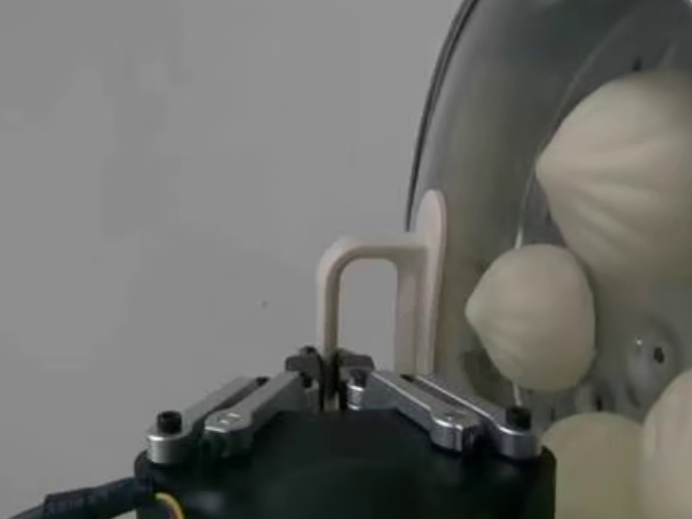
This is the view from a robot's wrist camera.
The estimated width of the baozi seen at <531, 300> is 0.063 m.
